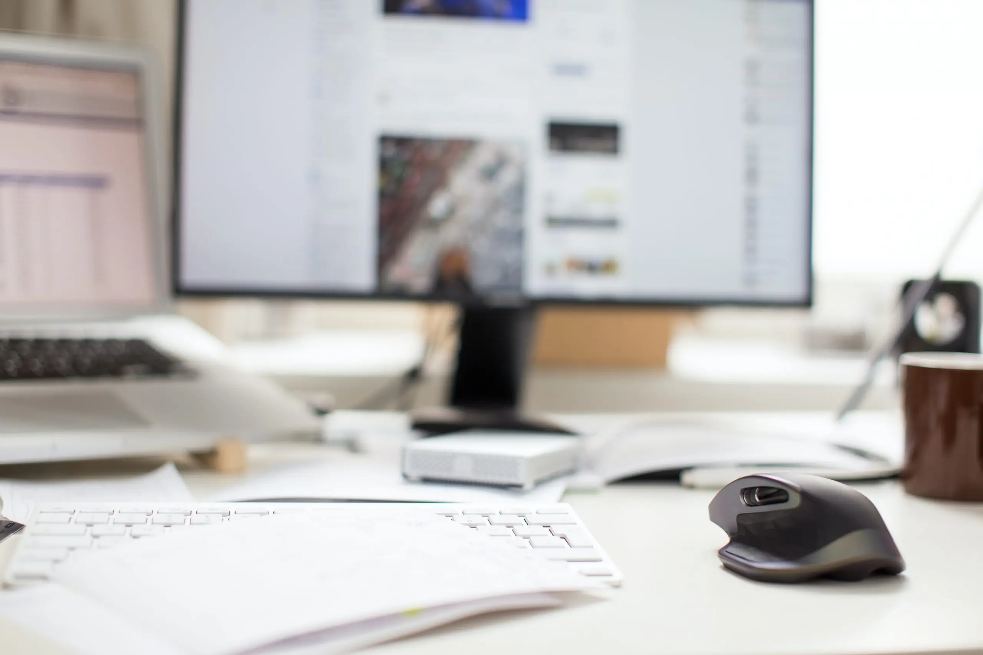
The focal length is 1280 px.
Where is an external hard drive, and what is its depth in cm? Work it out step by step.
Pixel: (492, 457)
Edge pixels: (403, 459), (578, 456)
Size in pixels = sqrt((578 - 403)^2 + (459 - 456)^2) = 175 px
Real size: about 11.9 cm
Depth = focal length * real size / size in pixels = 1280 * 11.9 / 175 = 87.0 cm
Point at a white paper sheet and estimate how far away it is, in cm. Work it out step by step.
Pixel: (371, 485)
Edge pixels: (215, 494), (563, 491)
Size in pixels = sqrt((563 - 215)^2 + (494 - 491)^2) = 348 px
Real size: about 23.4 cm
Depth = focal length * real size / size in pixels = 1280 * 23.4 / 348 = 86.1 cm
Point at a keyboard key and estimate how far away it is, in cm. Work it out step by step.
Pixel: (60, 541)
Edge pixels: (27, 542), (91, 541)
Size in pixels = sqrt((91 - 27)^2 + (542 - 541)^2) = 64 px
Real size: about 3.4 cm
Depth = focal length * real size / size in pixels = 1280 * 3.4 / 64 = 68.0 cm
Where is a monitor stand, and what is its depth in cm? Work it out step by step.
Pixel: (489, 375)
Edge pixels: (471, 428), (510, 308)
Size in pixels = sqrt((510 - 471)^2 + (428 - 308)^2) = 126 px
Real size: about 11.2 cm
Depth = focal length * real size / size in pixels = 1280 * 11.2 / 126 = 113.8 cm
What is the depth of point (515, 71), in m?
1.06
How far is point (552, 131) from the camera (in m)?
1.07
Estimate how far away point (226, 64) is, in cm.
104.2
